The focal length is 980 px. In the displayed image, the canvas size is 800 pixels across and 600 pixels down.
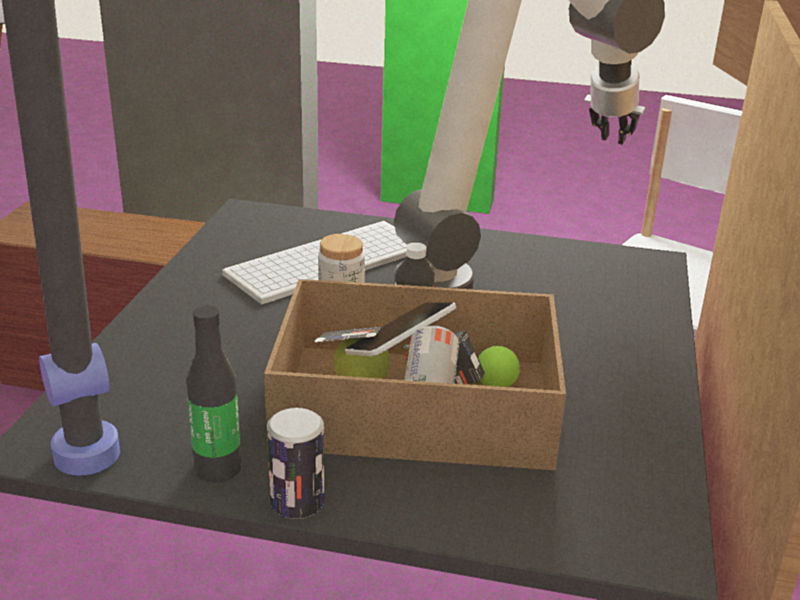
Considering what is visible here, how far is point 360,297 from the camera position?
1465 millimetres

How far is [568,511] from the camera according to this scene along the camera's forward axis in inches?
47.48

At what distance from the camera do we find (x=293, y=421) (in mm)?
1147

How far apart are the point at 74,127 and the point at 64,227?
389.0 centimetres

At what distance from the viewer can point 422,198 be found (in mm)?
1612

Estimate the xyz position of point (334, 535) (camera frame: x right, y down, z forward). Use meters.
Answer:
(-0.078, 0.279, 1.159)

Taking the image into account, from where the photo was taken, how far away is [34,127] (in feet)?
3.231

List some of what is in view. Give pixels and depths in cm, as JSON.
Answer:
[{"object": "bottle", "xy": [212, 402], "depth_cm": 117.5}, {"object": "card", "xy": [348, 334], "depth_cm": 137.9}]

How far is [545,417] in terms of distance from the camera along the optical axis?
123.7 cm

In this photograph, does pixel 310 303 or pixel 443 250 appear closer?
pixel 310 303

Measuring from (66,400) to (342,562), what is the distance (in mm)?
1158

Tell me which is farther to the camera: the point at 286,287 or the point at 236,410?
the point at 286,287

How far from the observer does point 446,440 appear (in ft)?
4.154

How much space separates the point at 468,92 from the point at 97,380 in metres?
0.715

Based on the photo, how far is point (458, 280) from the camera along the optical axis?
165.8cm

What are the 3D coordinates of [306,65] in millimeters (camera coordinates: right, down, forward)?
(-263, -659, 2748)

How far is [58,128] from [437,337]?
55.1 centimetres

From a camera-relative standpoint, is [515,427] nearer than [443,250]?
Yes
